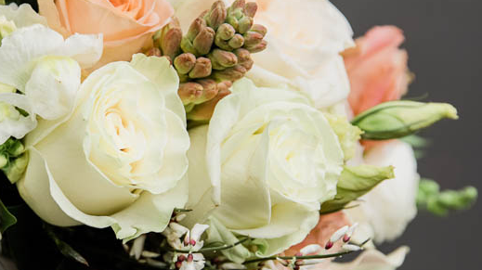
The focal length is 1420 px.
How much distance separates the camera from the surface at [135, 51], in cm? Digits only. -> 55.3
i need the depth for the hyacinth bud cluster
Report lengths in cm. Digits only. -> 53.4
How far is it from the hyacinth bud cluster at [211, 53] over to the surface at [268, 68], in cm? Digits only. -> 4.0
Does the gap between the lens and the surface at [268, 68] exceed 30 centimetres? Yes or no? -> yes
Estimate the camera's range to the surface at [90, 92]. Report lengths in cm. Digits only. -> 52.3
Please tell me the depth of the surface at [261, 214] as seen from the camera. Report lengths in cm. Digits only. -> 53.9
How much is the distance from the surface at [261, 214] to the surface at [135, 51], in cm? Digits only. -> 8.0
